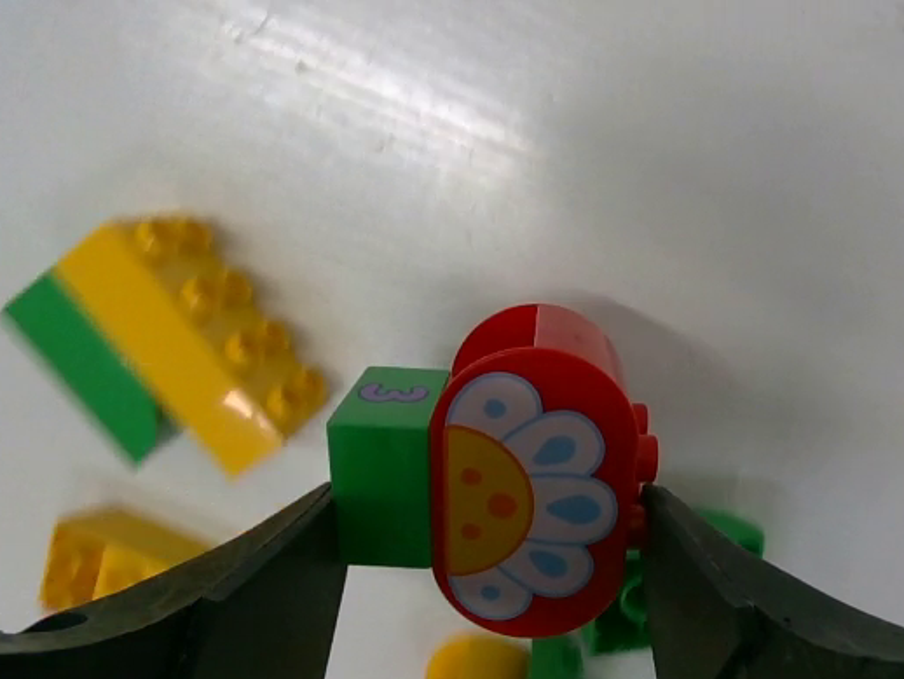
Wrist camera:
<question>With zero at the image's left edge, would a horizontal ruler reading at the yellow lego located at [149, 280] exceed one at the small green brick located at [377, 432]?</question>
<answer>no</answer>
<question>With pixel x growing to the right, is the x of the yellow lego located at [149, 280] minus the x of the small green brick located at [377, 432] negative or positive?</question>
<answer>negative</answer>
